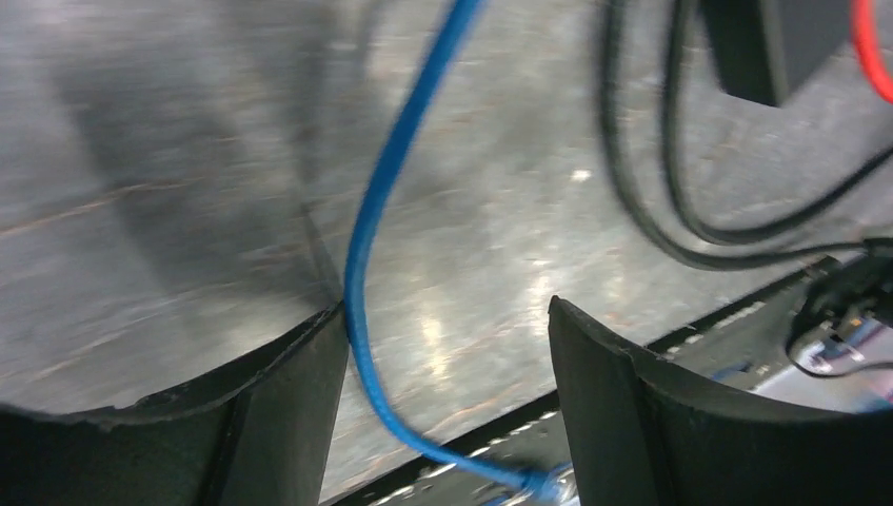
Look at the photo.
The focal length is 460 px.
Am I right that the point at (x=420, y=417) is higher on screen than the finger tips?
No.

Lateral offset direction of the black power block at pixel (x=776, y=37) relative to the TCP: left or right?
For the black power block at pixel (x=776, y=37), it's right.

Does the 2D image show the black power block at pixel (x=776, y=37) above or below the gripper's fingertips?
The black power block at pixel (x=776, y=37) appears above the gripper's fingertips in the 2D image.

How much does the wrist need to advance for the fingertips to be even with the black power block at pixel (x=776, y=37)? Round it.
Still 0.06 metres.

